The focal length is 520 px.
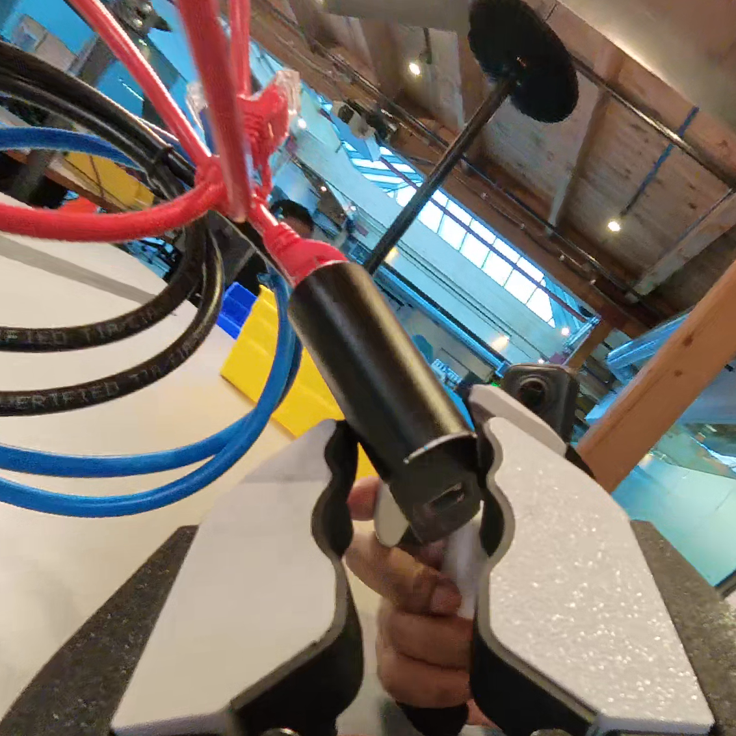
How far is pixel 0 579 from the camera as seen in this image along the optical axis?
17.3cm

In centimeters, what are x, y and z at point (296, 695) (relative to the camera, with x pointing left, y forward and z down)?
(0.9, 6.1, 4.2)

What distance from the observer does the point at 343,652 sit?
0.215 ft

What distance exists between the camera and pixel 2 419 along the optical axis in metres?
0.259

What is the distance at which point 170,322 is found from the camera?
25.79 inches

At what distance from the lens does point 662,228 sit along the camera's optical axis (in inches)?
196.46

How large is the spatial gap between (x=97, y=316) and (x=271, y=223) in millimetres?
406

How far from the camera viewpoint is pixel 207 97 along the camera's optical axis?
87 mm

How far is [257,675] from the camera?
2.44 inches

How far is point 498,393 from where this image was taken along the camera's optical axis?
0.175 meters

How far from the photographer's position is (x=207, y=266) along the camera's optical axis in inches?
5.73

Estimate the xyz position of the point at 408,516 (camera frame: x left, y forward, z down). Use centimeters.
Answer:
(-1.0, 11.6, 3.5)

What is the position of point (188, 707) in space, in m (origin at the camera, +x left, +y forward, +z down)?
(0.022, 0.059, 0.041)
